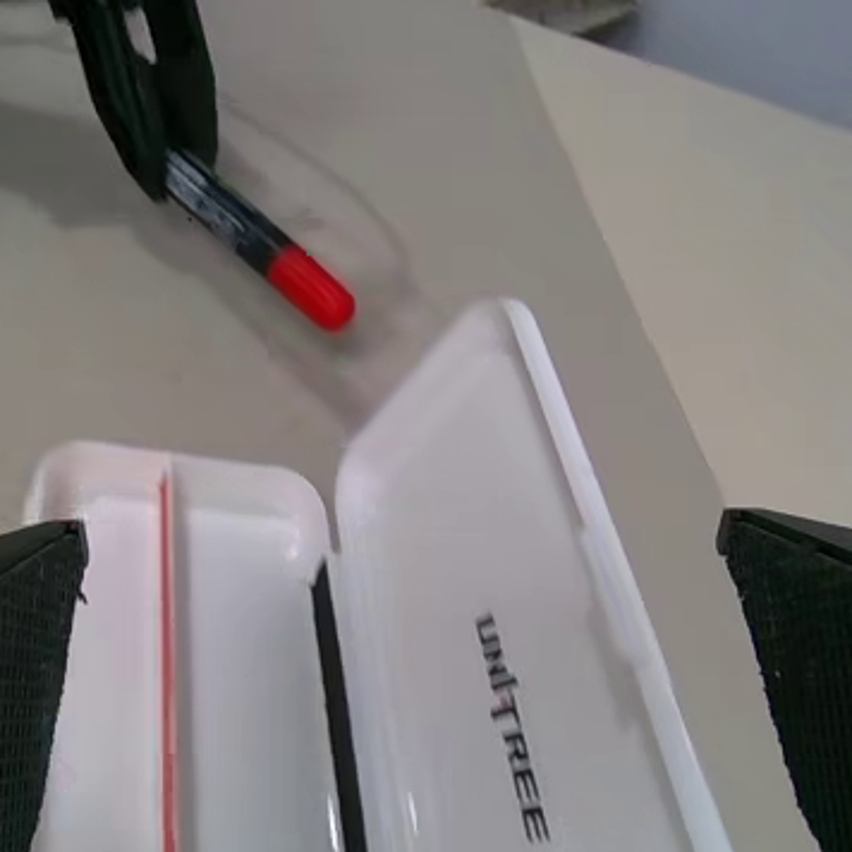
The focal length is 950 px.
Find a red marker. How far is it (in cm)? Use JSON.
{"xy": [209, 199], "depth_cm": 34.2}
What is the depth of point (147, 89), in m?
0.317
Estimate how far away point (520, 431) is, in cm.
25.0
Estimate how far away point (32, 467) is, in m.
0.294
